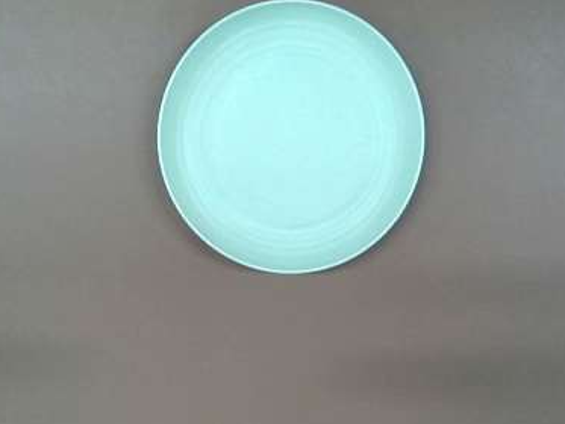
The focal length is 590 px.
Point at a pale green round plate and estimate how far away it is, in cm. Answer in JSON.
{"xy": [291, 118], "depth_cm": 50.7}
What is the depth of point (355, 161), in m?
0.51
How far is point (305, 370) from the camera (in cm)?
56.8
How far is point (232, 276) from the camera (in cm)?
54.7
